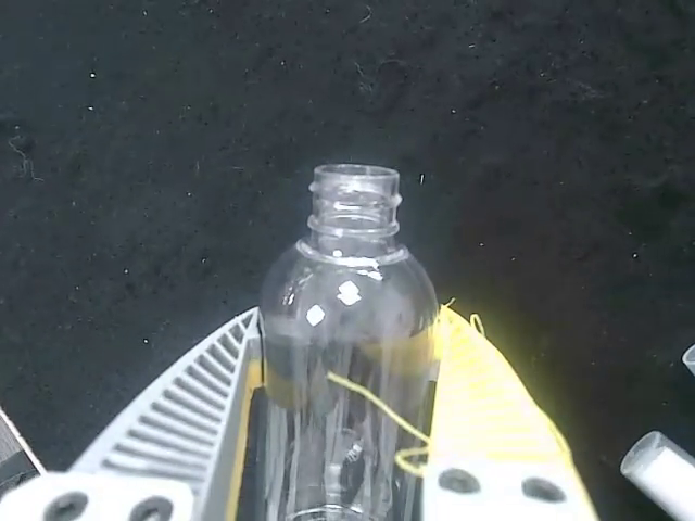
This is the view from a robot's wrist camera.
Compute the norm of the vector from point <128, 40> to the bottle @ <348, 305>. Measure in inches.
about 6.4 inches

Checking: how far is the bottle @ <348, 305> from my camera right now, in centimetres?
about 10.8 centimetres

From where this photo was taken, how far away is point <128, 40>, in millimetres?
about 201 millimetres

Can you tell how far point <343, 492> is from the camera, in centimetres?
about 11.4 centimetres

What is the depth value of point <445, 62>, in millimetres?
about 190 millimetres

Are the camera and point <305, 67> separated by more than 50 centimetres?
no

